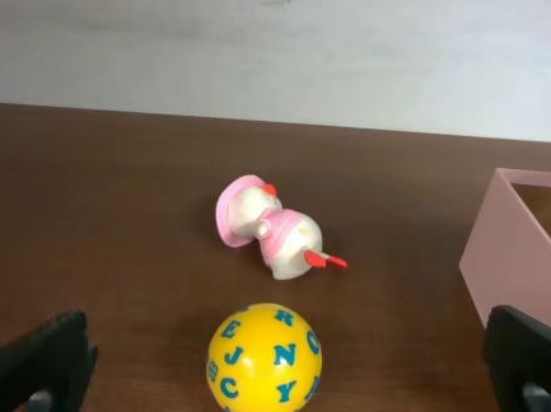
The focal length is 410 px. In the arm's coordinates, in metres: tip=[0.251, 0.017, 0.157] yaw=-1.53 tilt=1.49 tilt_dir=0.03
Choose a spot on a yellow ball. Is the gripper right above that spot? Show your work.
Yellow ball: at (264, 360)
Spot straight below the gripper: below the image
Offset right in the image ≈ -0.006 m
Offset up in the image ≈ 0.077 m
Image right, in the arm's axes = (cos(yaw), sin(yaw)) = (cos(-1.53), sin(-1.53)) = (0.041, -0.999)
Image up, in the arm's axes = (-sin(yaw), cos(yaw)) = (0.999, 0.041)
Move = offset right × image right + offset up × image up = -0.006 × (0.041, -0.999) + 0.077 × (0.999, 0.041) = (0.077, 0.009) m
Target = tip + move = (0.251, 0.017) + (0.077, 0.009) = (0.328, 0.026) m
Length of the move = √(0.077² + 0.009²) = 0.078 m
Lined up (within 0.02 m)? 0.078 ≥ 0.02, so no
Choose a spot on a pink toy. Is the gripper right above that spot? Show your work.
Pink toy: at (253, 216)
Spot straight below the gripper: below the image
Offset right in the image ≈ -0.023 m
Offset up in the image ≈ 0.221 m
Image right, in the arm's axes = (cos(yaw), sin(yaw)) = (cos(-1.53), sin(-1.53)) = (0.041, -0.999)
Image up, in the arm's axes = (-sin(yaw), cos(yaw)) = (0.999, 0.041)
Move = offset right × image right + offset up × image up = -0.023 × (0.041, -0.999) + 0.221 × (0.999, 0.041) = (0.220, 0.032) m
Target = tip + move = (0.251, 0.017) + (0.220, 0.032) = (0.471, 0.049) m
Length of the move = √(0.220² + 0.032²) = 0.222 m
Lined up (within 0.02 m)? 0.222 ≥ 0.02, so no
